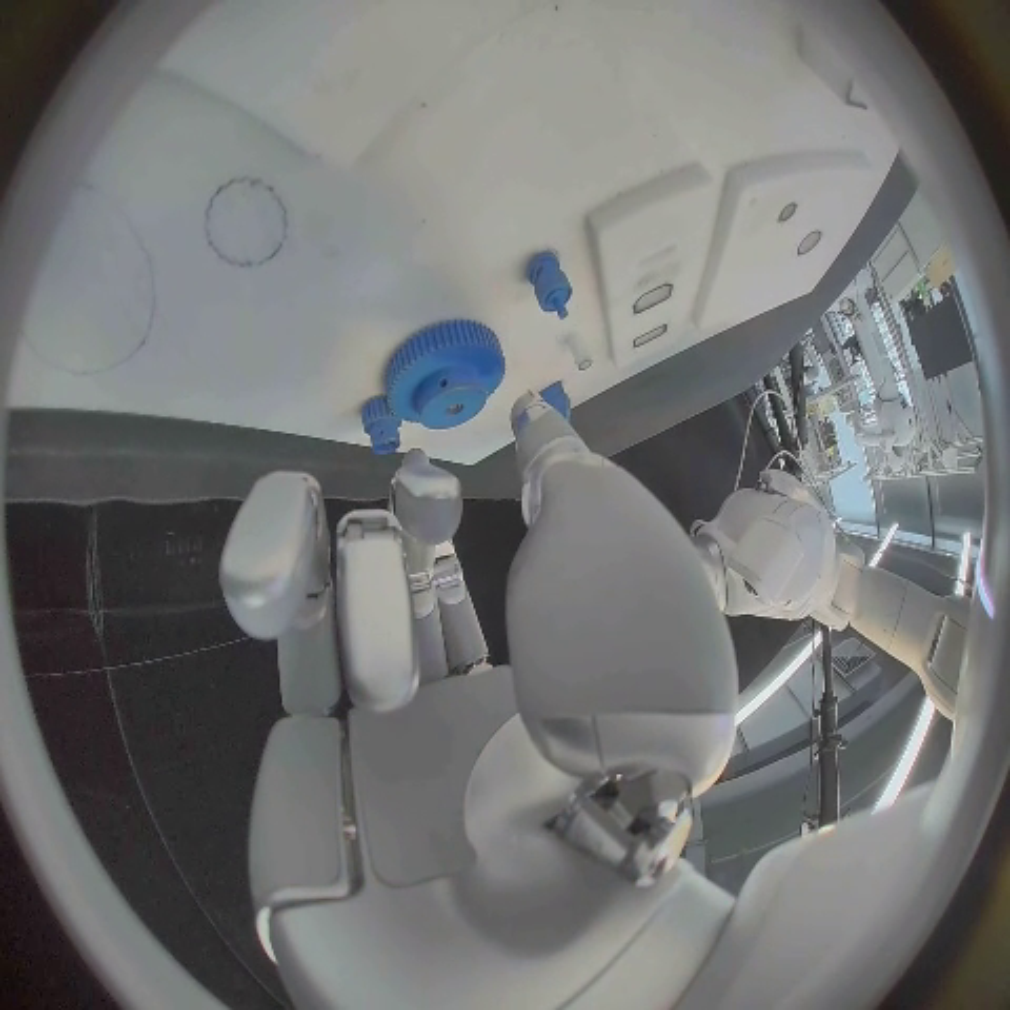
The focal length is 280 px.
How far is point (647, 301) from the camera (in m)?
0.124
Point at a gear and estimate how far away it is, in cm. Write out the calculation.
Position in the image: (445, 377)
Edges: (445, 320), (445, 428)
Span in pixels = 428 - 320 = 108 px
Actual span ~ 4.6 cm
Distance = focal length * actual span / span in pixels = 280 * 4.6 / 108 = 11.9 cm
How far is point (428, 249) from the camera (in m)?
0.077
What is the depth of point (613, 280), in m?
0.106
